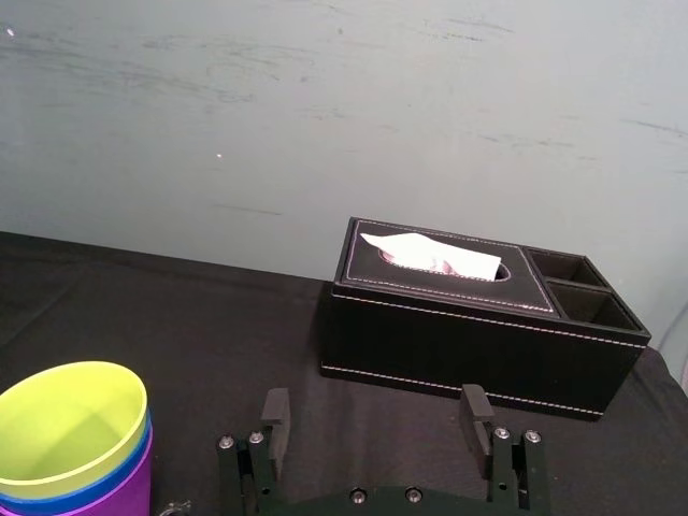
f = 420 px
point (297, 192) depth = 0.717 m
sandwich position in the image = sandwich not found
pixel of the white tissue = (431, 255)
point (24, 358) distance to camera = 0.335 m
